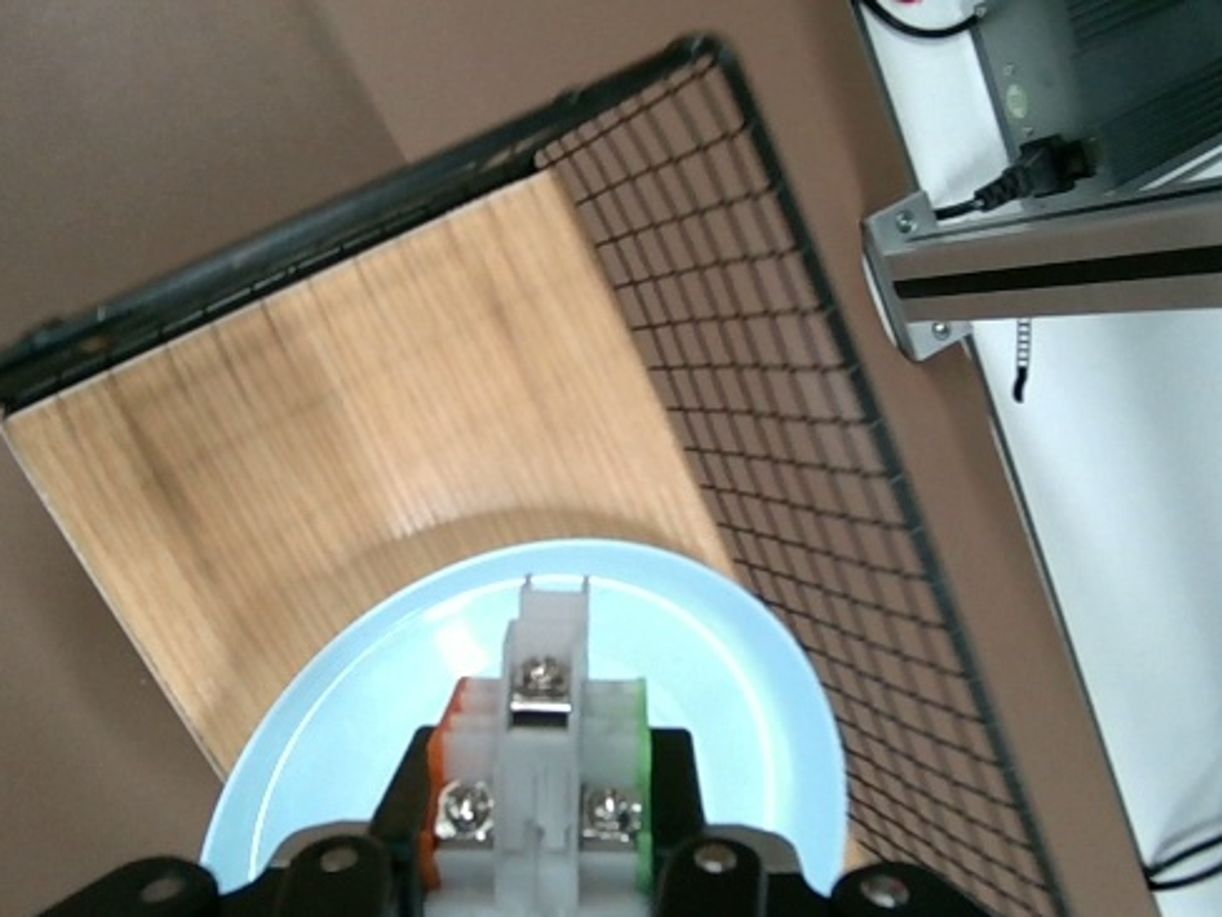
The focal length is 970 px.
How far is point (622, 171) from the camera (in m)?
0.243
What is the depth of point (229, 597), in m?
0.241
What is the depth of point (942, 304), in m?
0.470
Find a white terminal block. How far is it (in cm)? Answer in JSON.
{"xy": [539, 910], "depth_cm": 12.7}
